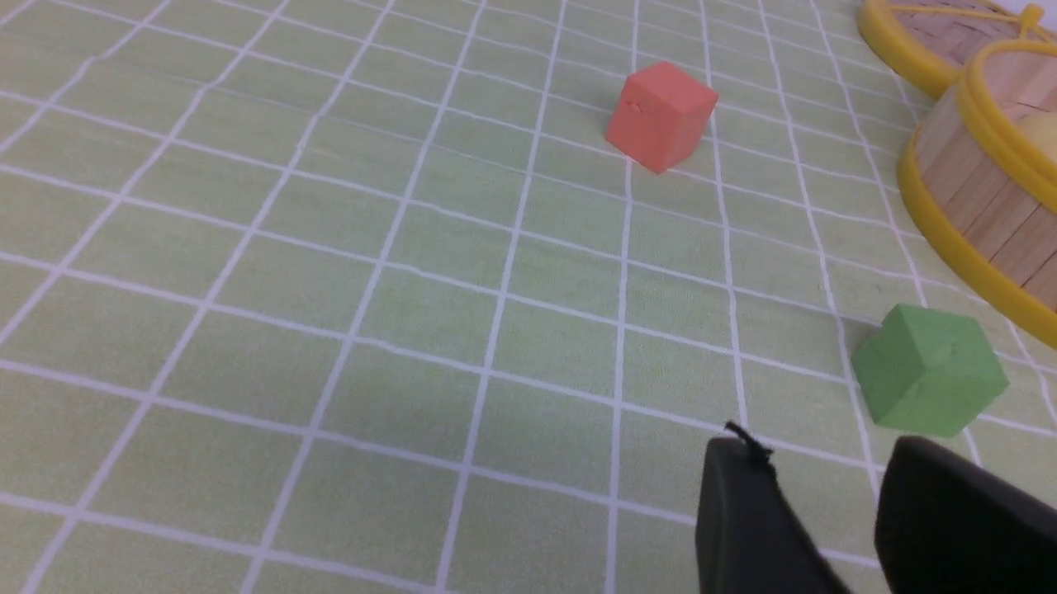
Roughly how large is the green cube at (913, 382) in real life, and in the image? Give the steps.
True size ≈ 5.4 cm
Opposite edges: (873, 420), (977, 322)
Size in the image = √((977 - 873)² + (420 - 322)²) = 143 px
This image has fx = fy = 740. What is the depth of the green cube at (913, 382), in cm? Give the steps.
Distance from the camera = focal length × true size / size in the image = 740 × 5.4 / 143 = 27.9 cm
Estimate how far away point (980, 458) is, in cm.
28.9
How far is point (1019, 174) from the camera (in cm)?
34.0
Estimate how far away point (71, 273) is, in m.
0.245
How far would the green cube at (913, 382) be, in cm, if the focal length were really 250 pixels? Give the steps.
Distance from the camera = focal length × true size / size in the image = 250 × 5.4 / 143 = 9.4 cm
